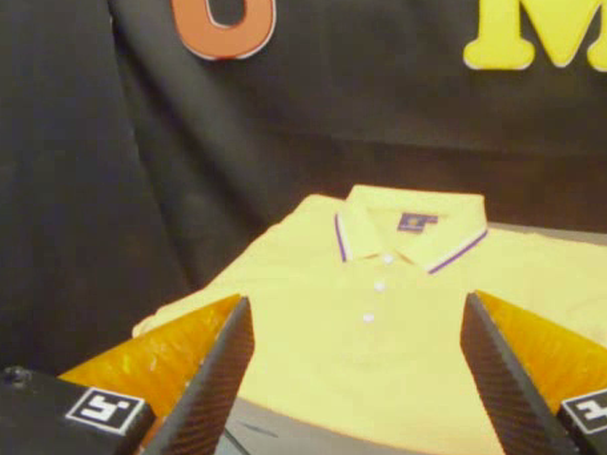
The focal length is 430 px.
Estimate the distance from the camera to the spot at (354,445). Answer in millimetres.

Roughly 257 mm.

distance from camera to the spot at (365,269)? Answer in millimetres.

Roughly 393 mm.

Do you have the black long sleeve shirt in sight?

Nope.

